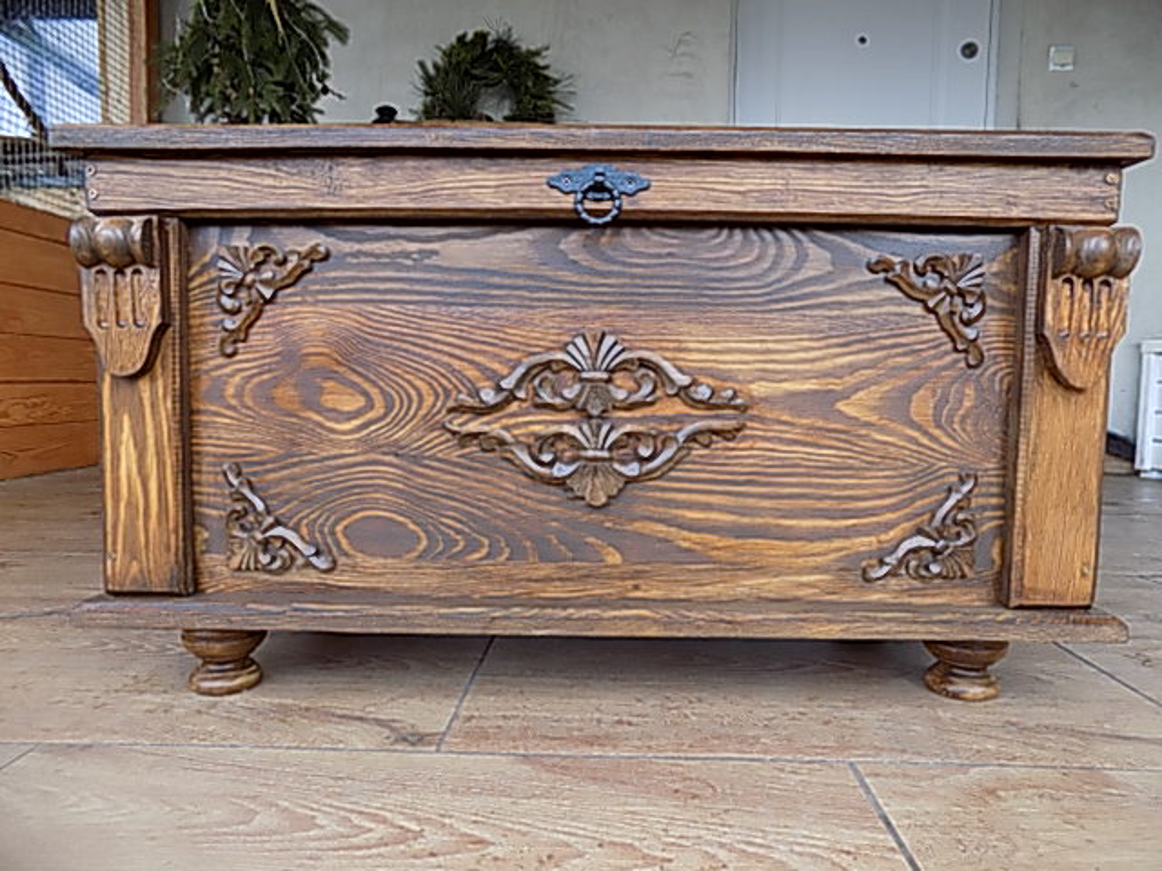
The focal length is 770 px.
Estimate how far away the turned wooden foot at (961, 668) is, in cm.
70.3
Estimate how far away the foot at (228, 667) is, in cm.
70.9
